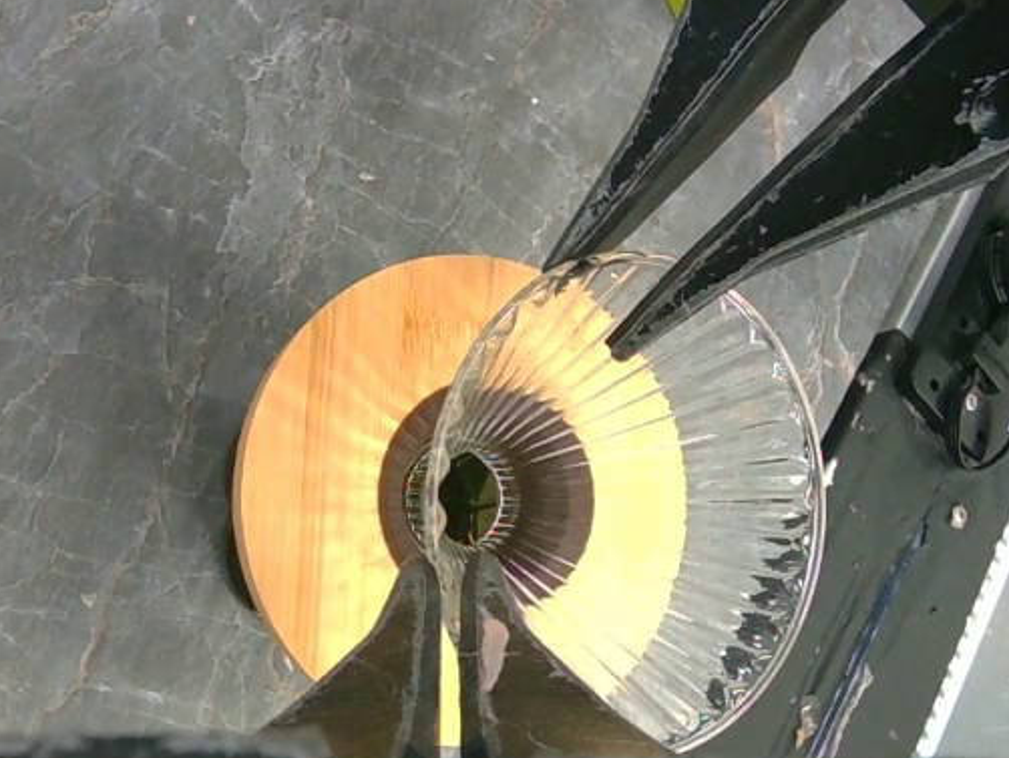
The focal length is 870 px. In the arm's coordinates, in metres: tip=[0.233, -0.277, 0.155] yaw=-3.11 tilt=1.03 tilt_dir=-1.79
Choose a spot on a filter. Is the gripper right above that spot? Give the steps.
Filter: pixel (624, 475)
Going straight down, the gripper lands at: (365, 572)
Offset right in the image ≈ 0.063 m
Offset up in the image ≈ 0.023 m
Image right, in the arm's axes = (cos(yaw), sin(yaw)) = (cos(-3.11), sin(-3.11)) = (-1.000, -0.032)
Image up, in the arm's axes = (-sin(yaw), cos(yaw)) = (0.032, -1.000)
Move = offset right × image right + offset up × image up = 0.063 × (-1.000, -0.032) + 0.023 × (0.032, -1.000) = (-0.062, -0.025) m
Goal = tip + move = (0.233, -0.277) + (-0.062, -0.025) = (0.171, -0.302) m
Length of the move = √((-0.062)² + (-0.025)²) = 0.067 m
Lined up (within 0.02 m)? 0.067 ≥ 0.02, so no
